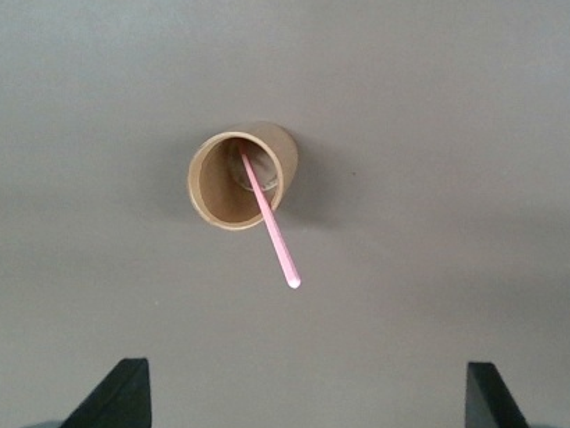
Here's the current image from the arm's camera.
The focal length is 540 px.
The gripper-frame move from the fingertips to the tan cup at pixel (221, 191) is 4.1 inches left, 0.4 inches up and 13.2 inches forward.
Looking down the gripper's axis, the fingertips are behind the pale-pink chopstick at pixel (277, 238) by 10.0 inches.
